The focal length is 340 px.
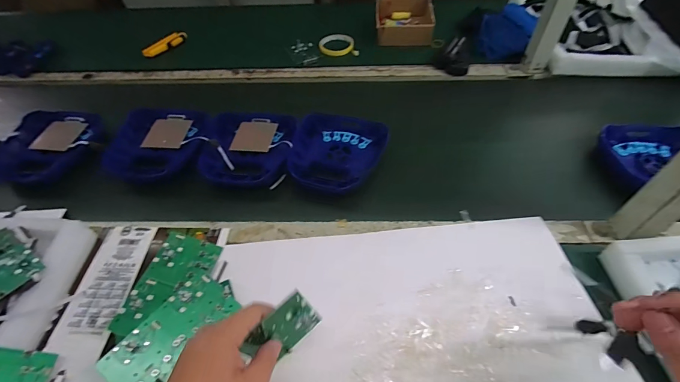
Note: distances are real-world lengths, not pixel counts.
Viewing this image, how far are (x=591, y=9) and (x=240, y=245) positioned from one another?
928mm

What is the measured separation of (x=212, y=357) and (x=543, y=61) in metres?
0.834

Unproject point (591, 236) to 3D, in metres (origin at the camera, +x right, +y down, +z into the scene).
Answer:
(0.372, 0.068, 0.506)

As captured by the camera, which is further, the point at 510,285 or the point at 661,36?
the point at 661,36

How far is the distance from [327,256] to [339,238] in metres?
0.034

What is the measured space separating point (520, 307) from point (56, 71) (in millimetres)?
1111

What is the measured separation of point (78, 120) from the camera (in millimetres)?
699

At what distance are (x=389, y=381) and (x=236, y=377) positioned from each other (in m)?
0.182

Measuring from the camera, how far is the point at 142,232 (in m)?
0.539

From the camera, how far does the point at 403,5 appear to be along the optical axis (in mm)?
917

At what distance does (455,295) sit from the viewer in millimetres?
456

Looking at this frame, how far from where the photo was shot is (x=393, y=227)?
530 millimetres

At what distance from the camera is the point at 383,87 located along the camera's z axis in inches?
31.40

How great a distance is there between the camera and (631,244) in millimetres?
451

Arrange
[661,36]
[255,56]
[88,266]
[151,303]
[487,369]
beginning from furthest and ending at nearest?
[255,56]
[661,36]
[88,266]
[151,303]
[487,369]

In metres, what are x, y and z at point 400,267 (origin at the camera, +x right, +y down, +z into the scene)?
(0.087, 0.110, 0.489)

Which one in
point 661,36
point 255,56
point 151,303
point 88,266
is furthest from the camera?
point 255,56

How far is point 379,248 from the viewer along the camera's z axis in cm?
50.8

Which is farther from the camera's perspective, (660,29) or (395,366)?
(660,29)

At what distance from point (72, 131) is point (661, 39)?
48.68 inches

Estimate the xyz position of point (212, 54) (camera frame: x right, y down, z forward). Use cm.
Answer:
(-46.9, -50.2, 125.5)

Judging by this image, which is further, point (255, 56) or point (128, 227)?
point (255, 56)

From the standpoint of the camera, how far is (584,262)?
48.1cm
